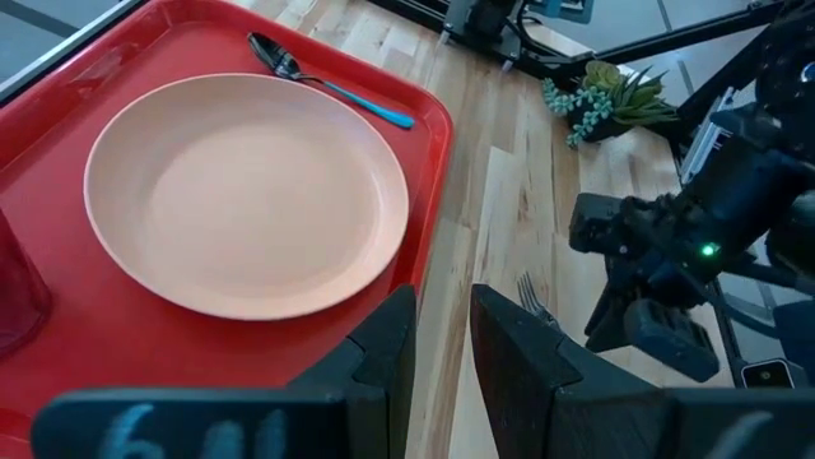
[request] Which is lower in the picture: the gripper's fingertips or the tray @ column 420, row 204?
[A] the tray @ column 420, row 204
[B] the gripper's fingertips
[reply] B
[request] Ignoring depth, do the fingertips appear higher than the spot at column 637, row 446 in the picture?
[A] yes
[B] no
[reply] A
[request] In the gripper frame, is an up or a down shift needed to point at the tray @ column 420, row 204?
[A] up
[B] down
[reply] B
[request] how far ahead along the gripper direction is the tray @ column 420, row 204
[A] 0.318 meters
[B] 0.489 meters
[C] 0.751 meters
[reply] A
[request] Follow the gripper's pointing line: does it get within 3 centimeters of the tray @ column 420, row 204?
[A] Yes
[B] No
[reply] B
